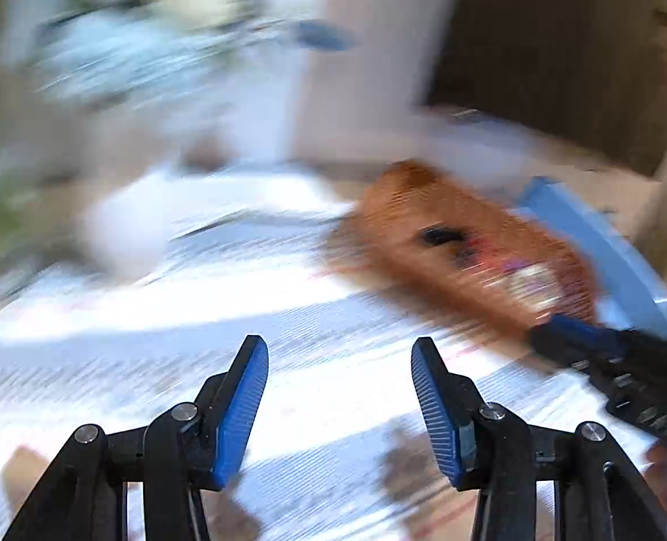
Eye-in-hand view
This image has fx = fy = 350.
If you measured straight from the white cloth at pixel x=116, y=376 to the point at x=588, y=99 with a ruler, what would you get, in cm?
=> 64.9 cm.
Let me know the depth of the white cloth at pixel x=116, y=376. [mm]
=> 224 mm.
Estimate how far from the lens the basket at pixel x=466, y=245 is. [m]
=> 0.343 m.
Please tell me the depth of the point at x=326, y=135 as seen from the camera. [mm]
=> 416 mm.
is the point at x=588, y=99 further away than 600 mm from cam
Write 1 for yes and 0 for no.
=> 0
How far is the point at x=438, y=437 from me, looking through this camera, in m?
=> 0.079 m.
